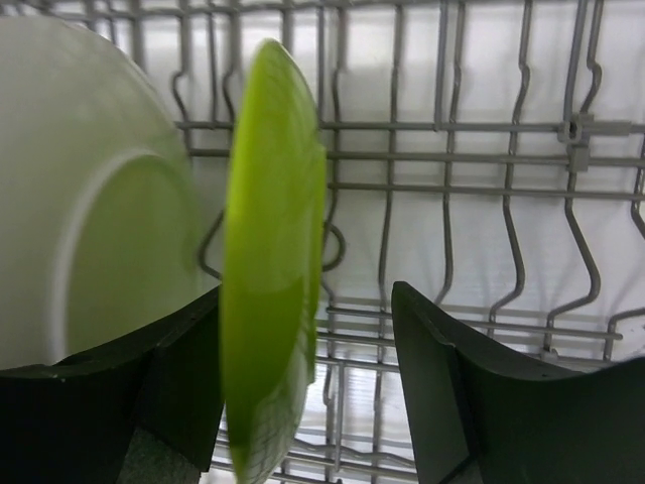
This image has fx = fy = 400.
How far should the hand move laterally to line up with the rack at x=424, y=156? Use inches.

2.1 inches right

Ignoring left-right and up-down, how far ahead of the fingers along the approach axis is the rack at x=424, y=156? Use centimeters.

8.2 centimeters

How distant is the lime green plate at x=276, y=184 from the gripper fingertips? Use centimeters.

6.3 centimeters

